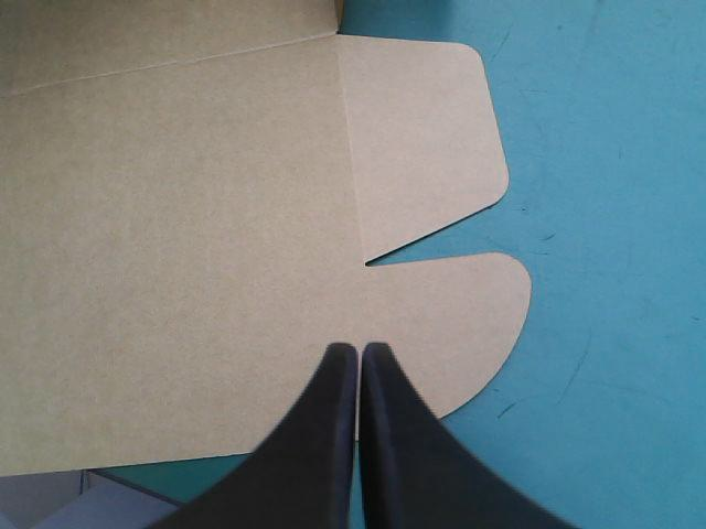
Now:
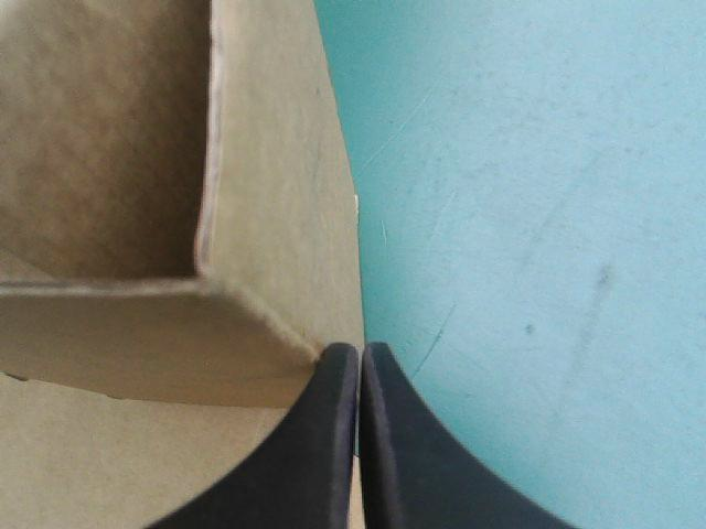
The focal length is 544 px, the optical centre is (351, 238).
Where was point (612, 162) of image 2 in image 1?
out of view
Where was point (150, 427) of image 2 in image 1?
[333, 94]
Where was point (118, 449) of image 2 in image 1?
[314, 107]
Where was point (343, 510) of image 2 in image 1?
on the gripper
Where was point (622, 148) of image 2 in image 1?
out of view
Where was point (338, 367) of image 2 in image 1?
on the gripper
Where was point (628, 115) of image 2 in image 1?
out of view
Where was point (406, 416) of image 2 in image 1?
on the gripper
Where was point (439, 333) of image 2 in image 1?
[509, 30]
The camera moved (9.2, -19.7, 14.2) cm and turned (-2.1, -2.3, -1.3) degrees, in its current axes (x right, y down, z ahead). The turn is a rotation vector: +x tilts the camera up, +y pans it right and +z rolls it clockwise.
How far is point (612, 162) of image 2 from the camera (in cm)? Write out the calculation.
In image 1: out of view, so can't triangulate
Depth ≈ 24.2 cm
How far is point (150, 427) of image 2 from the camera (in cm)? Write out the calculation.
In image 1: (333, 94)
Lens distortion: small
Corrected for the turn = (333, 94) rotated by (2.1, 2.3, 1.3) degrees = (358, 72)
Shift in y = 72 - 427 = -355 px
Pixels from centre = 72 - 238 = -166 px
Depth = (focal length × move down - pixels from centre × move ahead) / shift = (544 × (-19.7) - (-166) × 14.2) / (-355) = (-10716.8 - (-2357.2)) / (-355) = -8359.6 / (-355) = 23.5 cm
